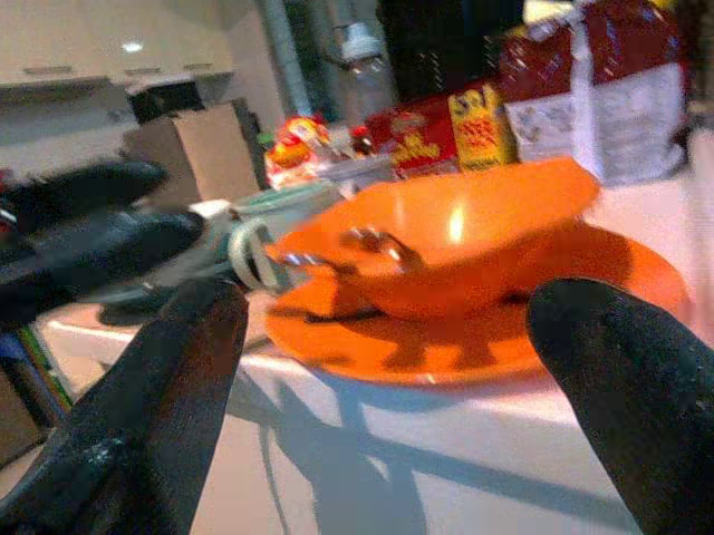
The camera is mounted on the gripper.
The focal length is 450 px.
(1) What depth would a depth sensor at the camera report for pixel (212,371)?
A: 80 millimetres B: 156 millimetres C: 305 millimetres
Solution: A
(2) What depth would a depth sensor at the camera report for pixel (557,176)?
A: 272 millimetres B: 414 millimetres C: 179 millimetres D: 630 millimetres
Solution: A
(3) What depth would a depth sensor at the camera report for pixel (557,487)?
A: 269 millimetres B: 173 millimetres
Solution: B
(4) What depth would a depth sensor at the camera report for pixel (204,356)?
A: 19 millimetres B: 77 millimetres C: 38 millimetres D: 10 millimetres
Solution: B
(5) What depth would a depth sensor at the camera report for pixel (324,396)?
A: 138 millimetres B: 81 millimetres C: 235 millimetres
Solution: C
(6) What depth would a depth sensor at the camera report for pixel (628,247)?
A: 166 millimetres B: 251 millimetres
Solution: B
